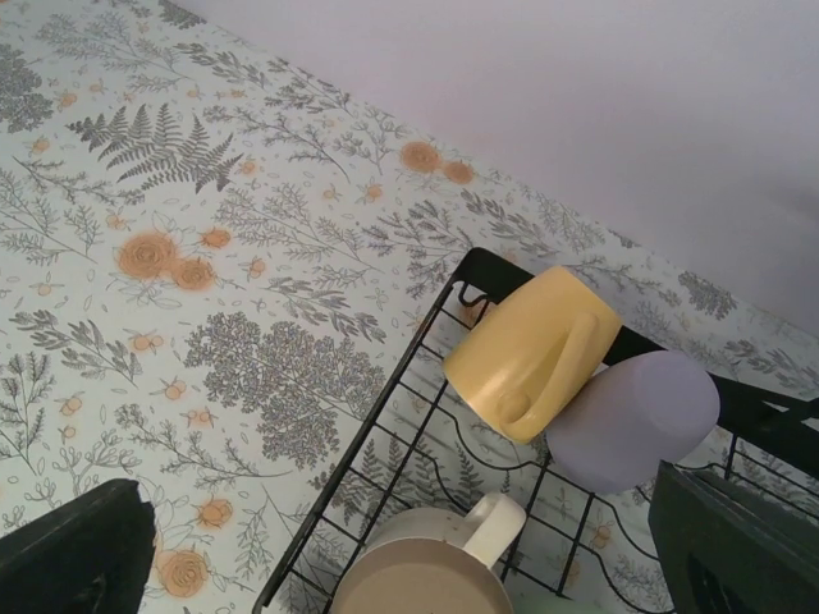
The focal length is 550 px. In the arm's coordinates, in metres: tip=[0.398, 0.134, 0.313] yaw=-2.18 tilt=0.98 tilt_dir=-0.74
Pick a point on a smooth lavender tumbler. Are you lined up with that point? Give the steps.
Smooth lavender tumbler: at (636, 421)
Spot straight below the gripper: (340, 586)
Offset right in the image ≈ 0.159 m
Offset up in the image ≈ 0.085 m
Image right, in the arm's axes = (cos(yaw), sin(yaw)) = (cos(-2.18), sin(-2.18)) = (-0.572, -0.820)
Image up, in the arm's axes = (-sin(yaw), cos(yaw)) = (0.820, -0.572)
Move = offset right × image right + offset up × image up = 0.159 × (-0.572, -0.820) + 0.085 × (0.820, -0.572) = (-0.021, -0.179) m
New position = tip + move = (0.398, 0.134) + (-0.021, -0.179) = (0.377, -0.045) m
Length of the move = √((-0.021)² + (-0.179)²) = 0.180 m
Lined up (within 0.02 m)? 0.180 ≥ 0.02, so no
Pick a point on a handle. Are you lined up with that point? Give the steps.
Handle: at (497, 514)
Spot straight below the gripper: (340, 586)
Offset right in the image ≈ 0.077 m
Offset up in the image ≈ 0.034 m
Image right, in the arm's axes = (cos(yaw), sin(yaw)) = (cos(-2.18), sin(-2.18)) = (-0.572, -0.820)
Image up, in the arm's axes = (-sin(yaw), cos(yaw)) = (0.820, -0.572)
Move = offset right × image right + offset up × image up = 0.077 × (-0.572, -0.820) + 0.034 × (0.820, -0.572) = (-0.016, -0.083) m
New position = tip + move = (0.398, 0.134) + (-0.016, -0.083) = (0.382, 0.051) m
Length of the move = √((-0.016)² + (-0.083)²) = 0.085 m
Lined up (within 0.02 m)? 0.085 ≥ 0.02, so no
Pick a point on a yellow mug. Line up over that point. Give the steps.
Yellow mug: at (522, 363)
Spot straight below the gripper: (340, 586)
Offset right in the image ≈ 0.102 m
Offset up in the image ≈ 0.125 m
Image right, in the arm's axes = (cos(yaw), sin(yaw)) = (cos(-2.18), sin(-2.18)) = (-0.572, -0.820)
Image up, in the arm's axes = (-sin(yaw), cos(yaw)) = (0.820, -0.572)
Move = offset right × image right + offset up × image up = 0.102 × (-0.572, -0.820) + 0.125 × (0.820, -0.572) = (0.044, -0.155) m
New position = tip + move = (0.398, 0.134) + (0.044, -0.155) = (0.442, -0.021) m
Length of the move = √(0.044² + (-0.155)²) = 0.161 m
Lined up before moving (within 0.02 m)? 0.161 ≥ 0.02, so no
